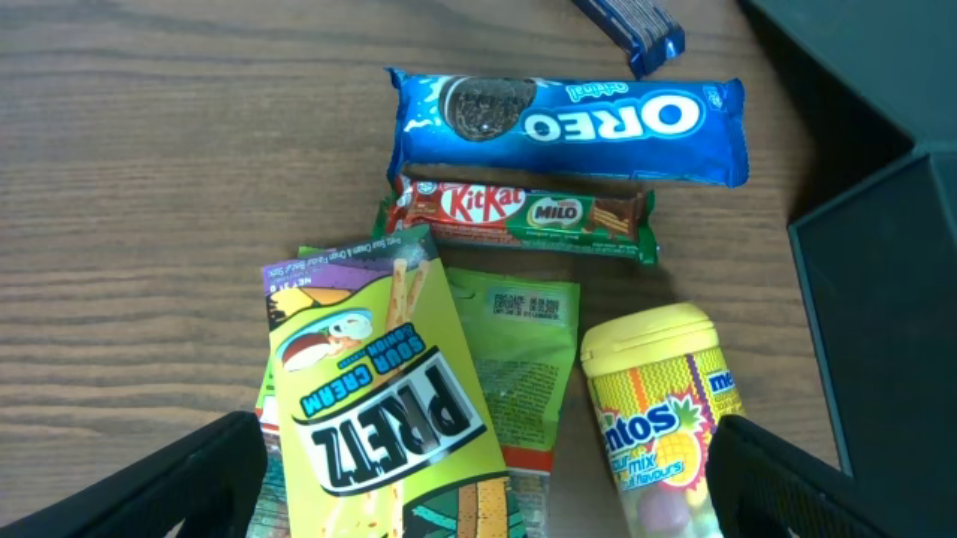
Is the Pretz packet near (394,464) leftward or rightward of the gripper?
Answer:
Left.
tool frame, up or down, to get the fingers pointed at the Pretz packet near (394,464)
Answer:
Down.
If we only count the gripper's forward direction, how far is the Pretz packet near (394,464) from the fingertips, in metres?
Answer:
0.06 metres.
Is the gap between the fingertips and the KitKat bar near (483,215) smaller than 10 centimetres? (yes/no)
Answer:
No.
